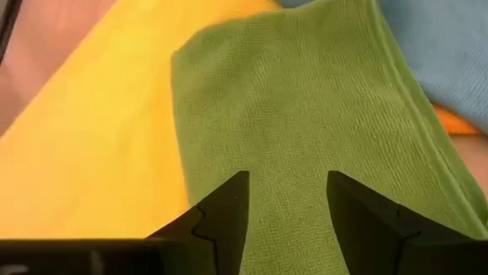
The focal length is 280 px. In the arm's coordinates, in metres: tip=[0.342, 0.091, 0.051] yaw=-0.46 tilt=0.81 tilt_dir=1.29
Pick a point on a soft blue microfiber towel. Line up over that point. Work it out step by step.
Soft blue microfiber towel: at (464, 23)
Spot straight below the gripper: (305, 204)
Gap right in the image: about 0.105 m
Gap up in the image: about 0.106 m
Image right, in the arm's axes = (cos(yaw), sin(yaw)) = (cos(-0.46), sin(-0.46)) = (0.896, -0.444)
Image up, in the arm's axes = (-sin(yaw), cos(yaw)) = (0.444, 0.896)
Move = gap right * image right + gap up * image up = 0.105 * (0.896, -0.444) + 0.106 * (0.444, 0.896) = (0.141, 0.048) m
New position = tip + move = (0.342, 0.091) + (0.141, 0.048) = (0.483, 0.139) m
Distance to move = sqrt(0.141^2 + 0.048^2) = 0.149 m
Lined up to begin with (within 0.02 m)? 0.149 >= 0.02, so no
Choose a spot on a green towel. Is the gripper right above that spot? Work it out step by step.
Green towel: at (301, 103)
Spot straight below the gripper: (305, 204)
Gap right in the image: about 0.001 m
Gap up in the image: about 0.061 m
Image right, in the arm's axes = (cos(yaw), sin(yaw)) = (cos(-0.46), sin(-0.46)) = (0.896, -0.444)
Image up, in the arm's axes = (-sin(yaw), cos(yaw)) = (0.444, 0.896)
Move = gap right * image right + gap up * image up = 0.001 * (0.896, -0.444) + 0.061 * (0.444, 0.896) = (0.028, 0.054) m
New position = tip + move = (0.342, 0.091) + (0.028, 0.054) = (0.370, 0.145) m
Distance to move = sqrt(0.028^2 + 0.054^2) = 0.061 m
Lined up (within 0.02 m)? 0.061 >= 0.02, so no
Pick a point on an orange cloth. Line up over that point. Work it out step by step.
Orange cloth: at (92, 173)
Spot straight below the gripper: (305, 204)
Gap right in the image: about -0.152 m
Gap up in the image: about 0.027 m
Image right, in the arm's axes = (cos(yaw), sin(yaw)) = (cos(-0.46), sin(-0.46)) = (0.896, -0.444)
Image up, in the arm's axes = (-sin(yaw), cos(yaw)) = (0.444, 0.896)
Move = gap right * image right + gap up * image up = -0.152 * (0.896, -0.444) + 0.027 * (0.444, 0.896) = (-0.124, 0.092) m
New position = tip + move = (0.342, 0.091) + (-0.124, 0.092) = (0.218, 0.183) m
Distance to move = sqrt((-0.124)^2 + 0.092^2) = 0.154 m
Lined up to begin with (within 0.02 m)? 0.154 >= 0.02, so no
